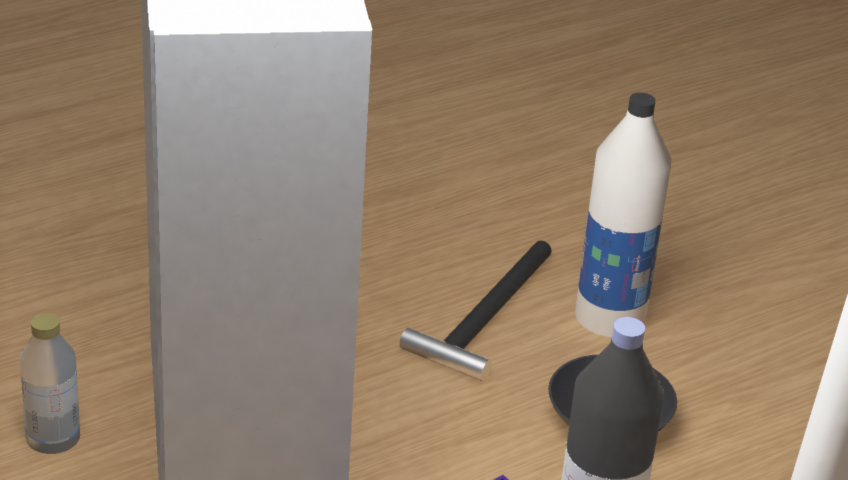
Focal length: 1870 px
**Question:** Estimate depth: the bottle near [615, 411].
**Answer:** Close to 1.80 m.

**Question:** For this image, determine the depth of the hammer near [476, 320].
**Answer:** Depth: 2.25 m.

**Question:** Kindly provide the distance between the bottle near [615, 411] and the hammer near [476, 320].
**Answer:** That's roughly 0.48 m.

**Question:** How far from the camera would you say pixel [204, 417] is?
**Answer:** Approximately 1.80 m.

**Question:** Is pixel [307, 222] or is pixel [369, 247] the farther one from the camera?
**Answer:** Pixel [369, 247], it's more distant.

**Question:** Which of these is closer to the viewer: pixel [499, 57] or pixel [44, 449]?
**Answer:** Should be pixel [44, 449].

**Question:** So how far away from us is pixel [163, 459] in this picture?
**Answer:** Somewhere near 1.83 m.

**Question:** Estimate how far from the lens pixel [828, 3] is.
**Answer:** It's roughly 3.05 m from the lens.

